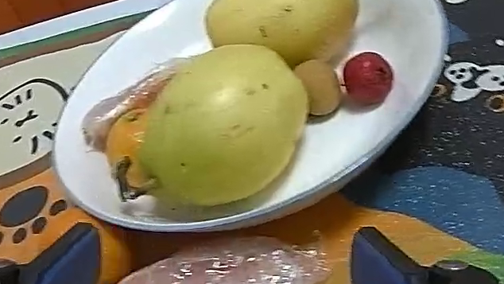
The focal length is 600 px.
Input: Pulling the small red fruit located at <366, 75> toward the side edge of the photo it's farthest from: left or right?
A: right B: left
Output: B
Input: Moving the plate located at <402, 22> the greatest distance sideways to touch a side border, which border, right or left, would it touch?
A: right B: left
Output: B
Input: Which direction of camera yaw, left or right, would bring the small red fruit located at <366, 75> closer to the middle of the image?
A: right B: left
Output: A
